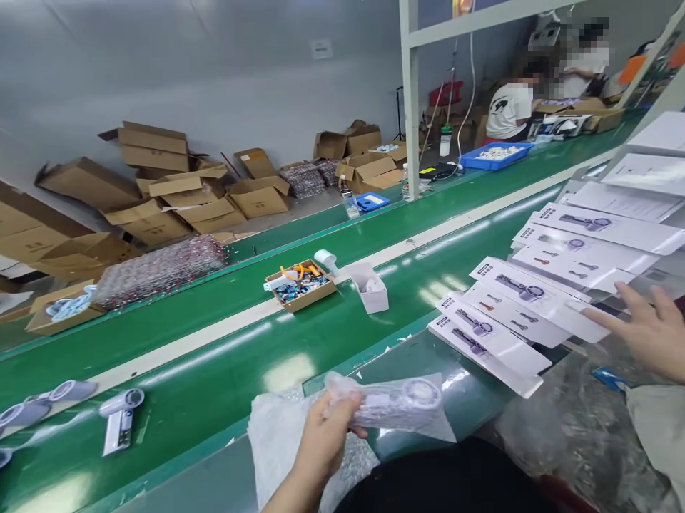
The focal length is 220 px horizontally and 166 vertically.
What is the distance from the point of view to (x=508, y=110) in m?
2.209

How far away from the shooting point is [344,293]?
87.6 centimetres

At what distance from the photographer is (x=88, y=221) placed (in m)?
3.073

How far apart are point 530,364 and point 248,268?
3.840 feet

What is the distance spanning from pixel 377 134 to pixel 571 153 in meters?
2.994

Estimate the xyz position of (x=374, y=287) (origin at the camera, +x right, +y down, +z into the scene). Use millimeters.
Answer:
(90, 111, 604)

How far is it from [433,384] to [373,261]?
0.620 m

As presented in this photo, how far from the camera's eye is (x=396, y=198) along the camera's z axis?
131.4 cm

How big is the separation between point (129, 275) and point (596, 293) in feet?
5.305

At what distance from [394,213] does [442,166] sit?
611mm

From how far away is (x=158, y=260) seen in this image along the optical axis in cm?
111.6

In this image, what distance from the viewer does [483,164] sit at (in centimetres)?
145.1

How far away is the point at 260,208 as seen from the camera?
2.859 meters

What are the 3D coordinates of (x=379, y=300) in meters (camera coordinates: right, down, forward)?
(0.109, 0.167, 0.639)

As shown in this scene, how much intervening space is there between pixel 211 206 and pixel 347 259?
6.890 ft

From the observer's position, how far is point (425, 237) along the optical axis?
97.2 cm

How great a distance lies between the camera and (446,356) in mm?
576

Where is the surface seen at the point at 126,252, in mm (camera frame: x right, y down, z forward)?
(-2165, -59, 2493)
